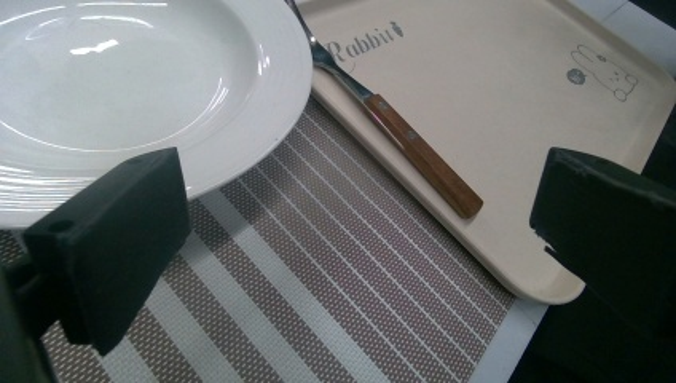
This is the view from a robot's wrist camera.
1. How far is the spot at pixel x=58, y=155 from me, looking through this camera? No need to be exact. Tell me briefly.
16 cm from the camera.
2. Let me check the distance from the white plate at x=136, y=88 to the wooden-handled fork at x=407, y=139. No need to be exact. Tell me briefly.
Roughly 16 cm.
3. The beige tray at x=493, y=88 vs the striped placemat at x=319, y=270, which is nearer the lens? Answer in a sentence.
The nearer one is the striped placemat.
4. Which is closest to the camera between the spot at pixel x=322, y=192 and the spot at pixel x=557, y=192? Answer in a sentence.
The spot at pixel x=557, y=192 sits closer.
